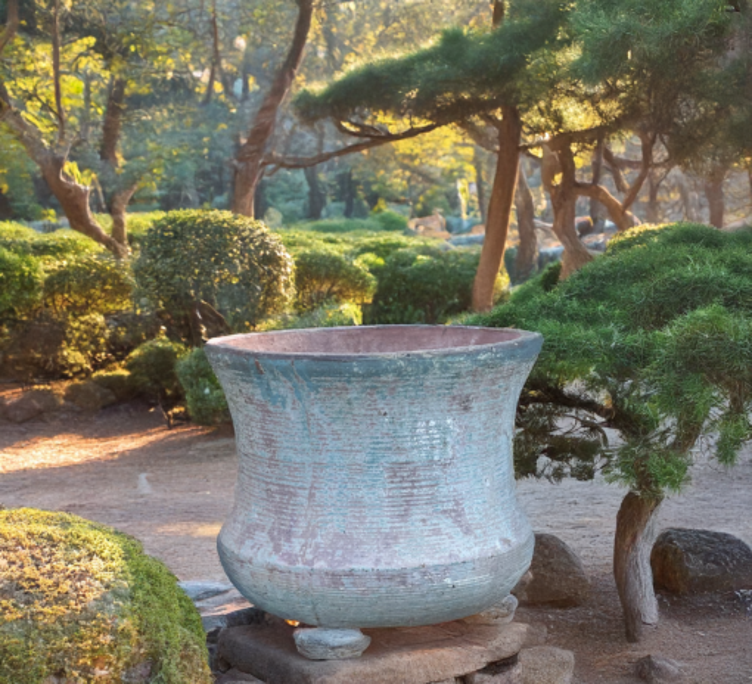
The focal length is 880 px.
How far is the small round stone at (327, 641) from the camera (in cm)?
272.7
